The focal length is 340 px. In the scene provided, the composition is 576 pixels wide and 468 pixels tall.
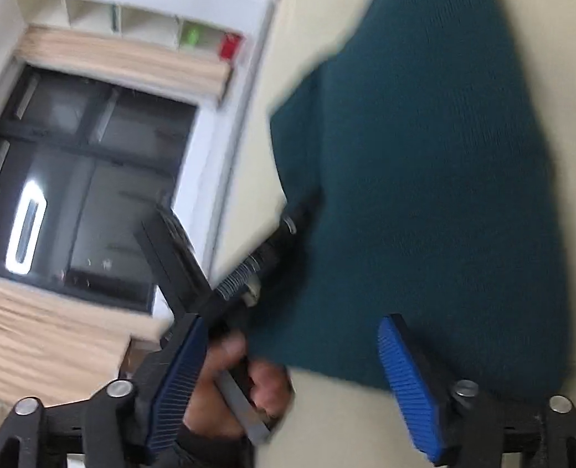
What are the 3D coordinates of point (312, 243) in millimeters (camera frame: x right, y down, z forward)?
(17, 7, 240)

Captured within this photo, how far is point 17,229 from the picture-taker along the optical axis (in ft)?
6.512

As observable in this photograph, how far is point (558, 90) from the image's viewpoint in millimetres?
105

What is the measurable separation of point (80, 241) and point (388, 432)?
260.4 centimetres

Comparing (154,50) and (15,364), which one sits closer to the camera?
(15,364)

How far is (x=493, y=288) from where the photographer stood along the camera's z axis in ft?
0.392

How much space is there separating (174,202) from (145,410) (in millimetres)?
2562

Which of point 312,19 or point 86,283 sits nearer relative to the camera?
point 312,19

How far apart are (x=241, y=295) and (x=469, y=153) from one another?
0.175 metres

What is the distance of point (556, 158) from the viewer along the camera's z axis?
106mm

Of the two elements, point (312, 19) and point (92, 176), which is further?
point (92, 176)

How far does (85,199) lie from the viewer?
7.421 ft

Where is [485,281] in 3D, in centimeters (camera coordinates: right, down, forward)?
(8.1, 2.0, 12.4)

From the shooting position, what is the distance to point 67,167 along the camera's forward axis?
2.211m

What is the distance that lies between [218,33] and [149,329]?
2063 millimetres

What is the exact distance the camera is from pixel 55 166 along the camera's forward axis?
2.167 metres

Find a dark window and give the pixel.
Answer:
[79,185]

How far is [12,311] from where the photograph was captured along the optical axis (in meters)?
1.596
